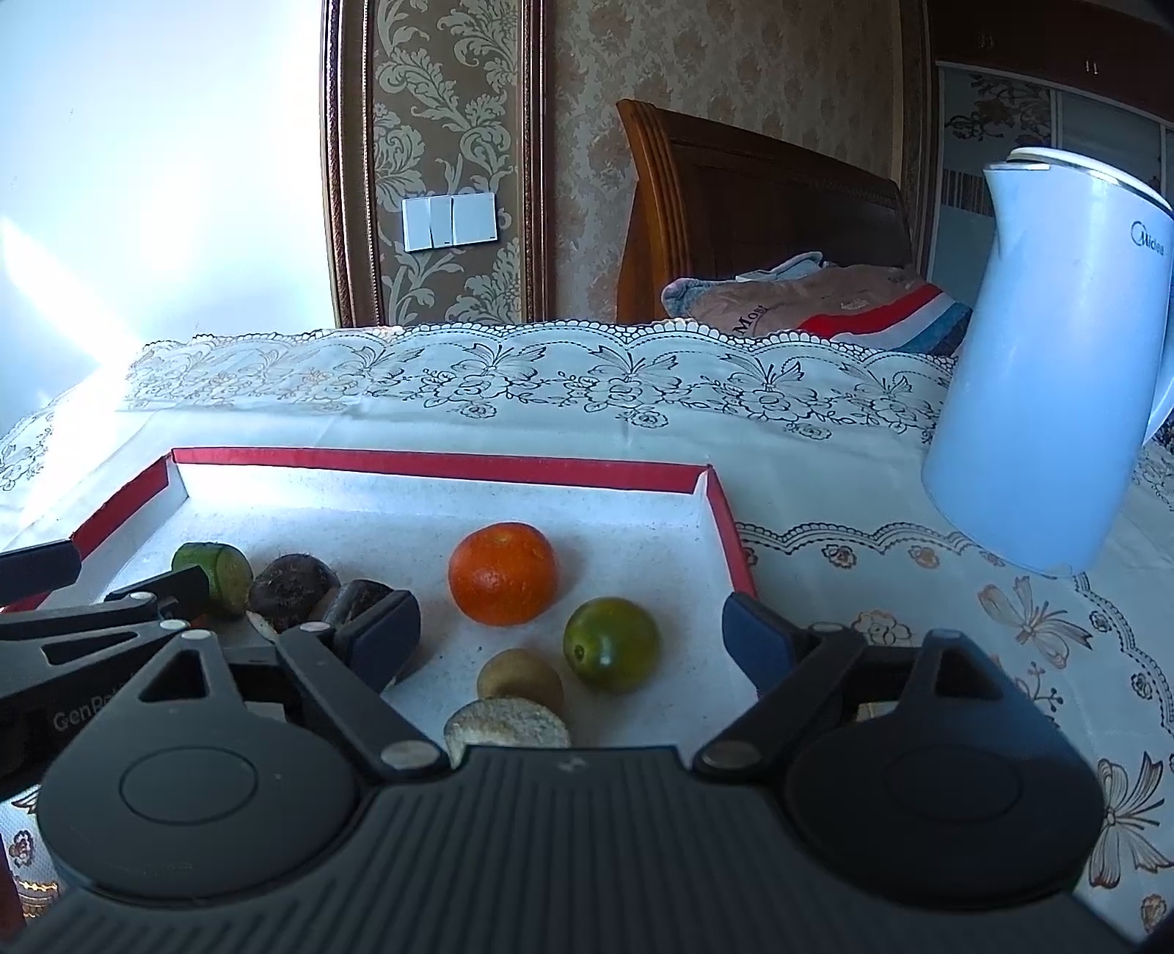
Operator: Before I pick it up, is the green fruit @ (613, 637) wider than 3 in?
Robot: no
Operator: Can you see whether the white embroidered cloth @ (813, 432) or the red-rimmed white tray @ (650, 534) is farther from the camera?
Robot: the white embroidered cloth
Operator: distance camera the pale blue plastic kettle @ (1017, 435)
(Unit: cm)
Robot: 23.1 cm
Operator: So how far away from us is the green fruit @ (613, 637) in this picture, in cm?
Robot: 17.7 cm
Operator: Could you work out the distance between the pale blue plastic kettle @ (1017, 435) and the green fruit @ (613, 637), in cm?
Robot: 25.4 cm
